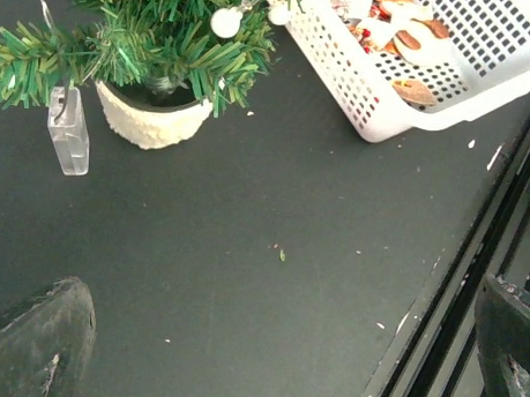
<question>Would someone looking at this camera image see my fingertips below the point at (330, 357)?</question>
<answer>no</answer>
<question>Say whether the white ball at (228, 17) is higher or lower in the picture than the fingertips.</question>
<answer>higher</answer>
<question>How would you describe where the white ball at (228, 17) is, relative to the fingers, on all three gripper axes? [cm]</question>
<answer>3.3 to the left, 3.0 up, 17.3 forward</answer>
